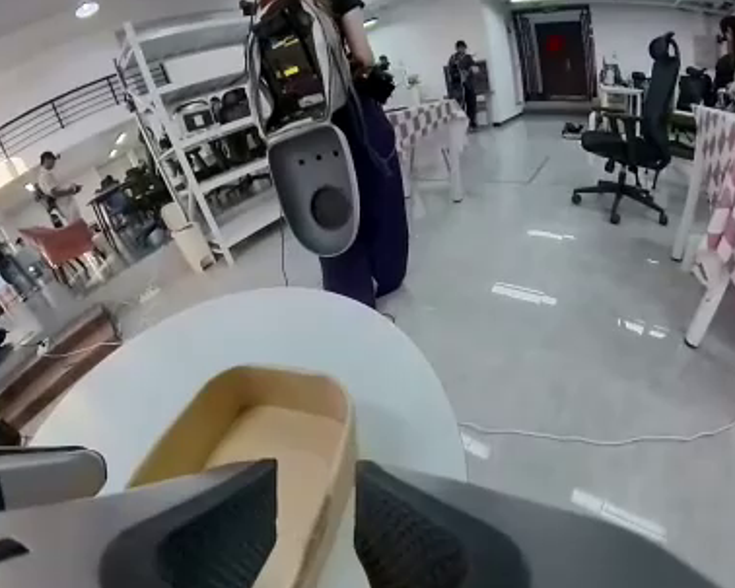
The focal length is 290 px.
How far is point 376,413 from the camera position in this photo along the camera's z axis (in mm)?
201

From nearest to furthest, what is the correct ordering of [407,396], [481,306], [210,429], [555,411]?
[210,429], [407,396], [555,411], [481,306]

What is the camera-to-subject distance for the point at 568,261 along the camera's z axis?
1.378m

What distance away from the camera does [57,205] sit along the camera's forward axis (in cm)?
237.6

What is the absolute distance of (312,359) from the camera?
0.854 ft

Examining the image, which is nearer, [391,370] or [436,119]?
[391,370]

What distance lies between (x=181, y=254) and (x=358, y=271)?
202.2 cm

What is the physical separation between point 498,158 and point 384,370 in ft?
11.897

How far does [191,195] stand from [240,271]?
0.757 meters

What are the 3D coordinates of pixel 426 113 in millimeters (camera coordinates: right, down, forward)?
(386, -1104, 1695)

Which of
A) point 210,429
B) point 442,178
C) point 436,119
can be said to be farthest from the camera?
point 442,178

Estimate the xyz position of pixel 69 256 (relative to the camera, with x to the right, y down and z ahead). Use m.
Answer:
(-3.122, -0.507, 2.164)

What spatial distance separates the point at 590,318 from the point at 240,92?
3.370 m

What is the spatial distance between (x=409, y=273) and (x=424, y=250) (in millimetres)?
257

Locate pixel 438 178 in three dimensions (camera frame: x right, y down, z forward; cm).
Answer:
(72.5, -116.2, 290.1)

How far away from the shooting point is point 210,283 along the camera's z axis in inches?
78.30

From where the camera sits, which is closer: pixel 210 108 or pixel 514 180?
pixel 210 108

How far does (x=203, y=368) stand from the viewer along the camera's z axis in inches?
11.22

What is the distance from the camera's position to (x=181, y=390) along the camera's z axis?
264 mm

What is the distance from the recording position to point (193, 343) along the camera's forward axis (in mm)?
326

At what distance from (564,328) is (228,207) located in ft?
10.623

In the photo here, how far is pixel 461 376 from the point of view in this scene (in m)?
0.969

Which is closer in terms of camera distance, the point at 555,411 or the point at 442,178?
the point at 555,411
